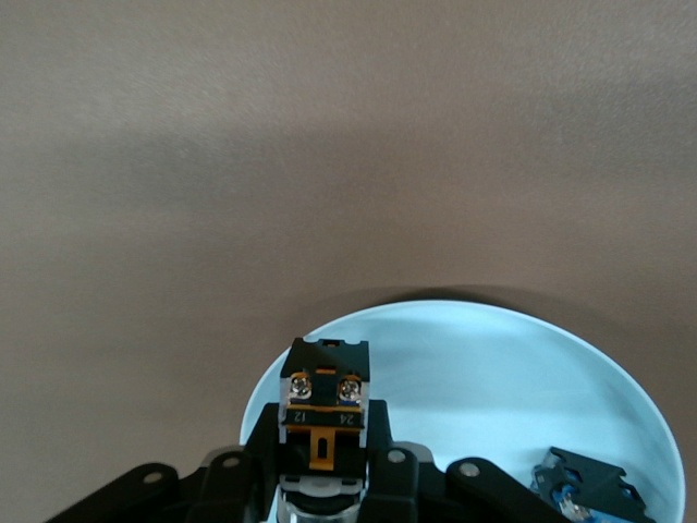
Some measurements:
1. Checking: how far is pixel (418, 290) from my camera right now?
170 mm
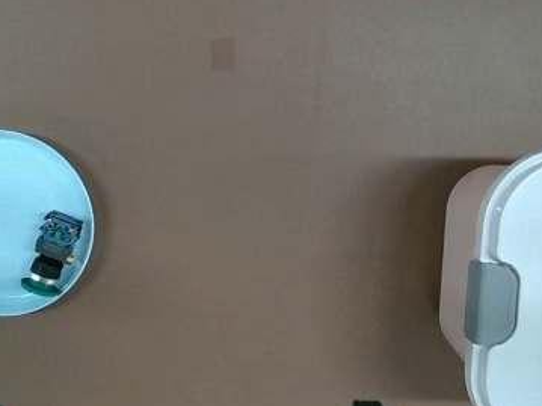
2. Checking: how far is pixel (184, 296) from my camera right now?
594 mm
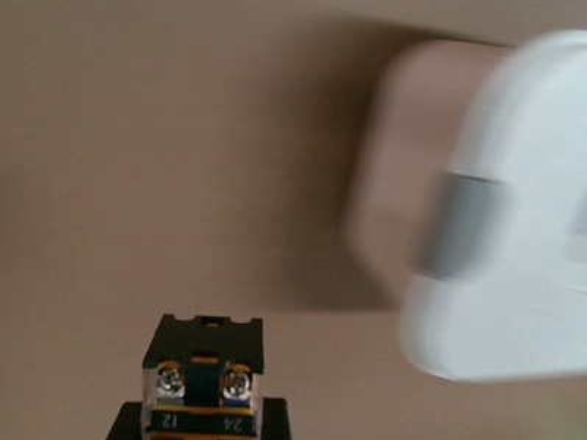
3. Checking: how far is pixel (219, 161) from my camera right now?
425 mm
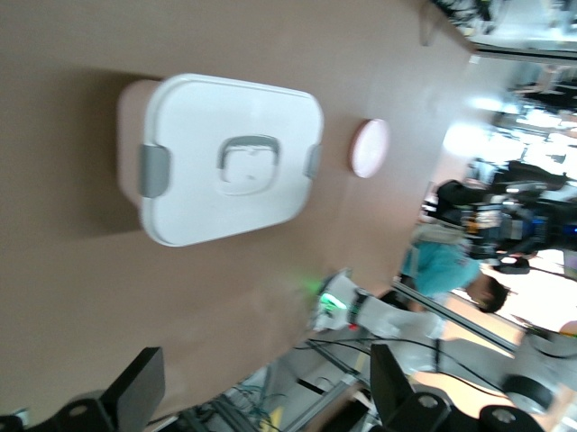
4. Checking: how far is pixel (263, 207) from my camera right now?
572 mm
